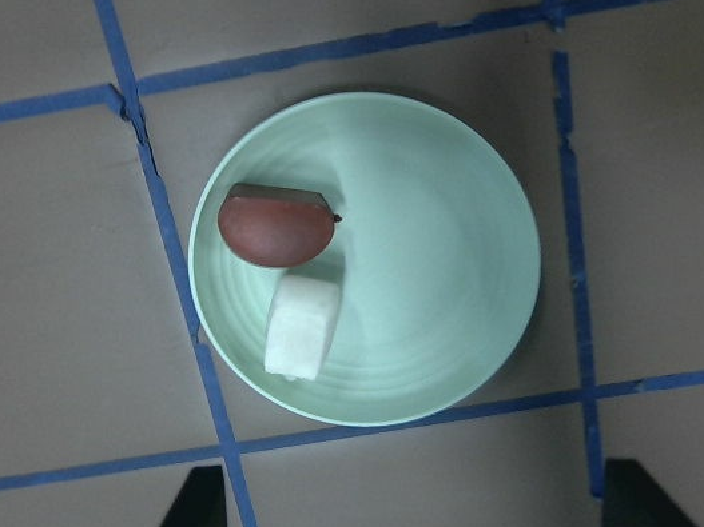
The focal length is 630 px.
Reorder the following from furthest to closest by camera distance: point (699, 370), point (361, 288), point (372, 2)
point (699, 370) > point (361, 288) > point (372, 2)

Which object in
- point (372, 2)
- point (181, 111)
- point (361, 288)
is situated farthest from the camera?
point (361, 288)

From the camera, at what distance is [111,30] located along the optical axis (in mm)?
349

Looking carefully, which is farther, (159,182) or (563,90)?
(159,182)

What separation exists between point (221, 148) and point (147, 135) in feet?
0.142

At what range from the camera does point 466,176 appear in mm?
360

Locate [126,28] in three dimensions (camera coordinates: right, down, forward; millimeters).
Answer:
(-125, -131, 348)

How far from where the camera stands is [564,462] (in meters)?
0.440

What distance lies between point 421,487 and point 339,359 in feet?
0.413

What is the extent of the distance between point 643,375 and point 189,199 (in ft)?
1.052

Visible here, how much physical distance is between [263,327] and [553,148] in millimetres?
206

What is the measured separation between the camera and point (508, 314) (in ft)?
1.230

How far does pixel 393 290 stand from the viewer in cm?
39.0

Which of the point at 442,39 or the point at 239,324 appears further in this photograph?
the point at 239,324

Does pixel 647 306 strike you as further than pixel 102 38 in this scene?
Yes

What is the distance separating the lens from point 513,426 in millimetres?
431

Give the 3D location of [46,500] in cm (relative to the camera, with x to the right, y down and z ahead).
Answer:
(-22.1, 17.2, 45.8)

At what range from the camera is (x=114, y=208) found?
15.20 inches

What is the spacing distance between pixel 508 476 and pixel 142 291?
0.284 metres

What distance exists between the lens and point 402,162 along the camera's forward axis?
36.1 cm

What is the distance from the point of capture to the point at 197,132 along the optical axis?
368 mm

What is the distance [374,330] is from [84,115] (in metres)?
0.215

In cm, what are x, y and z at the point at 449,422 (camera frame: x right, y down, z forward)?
(6.7, 10.9, 43.0)
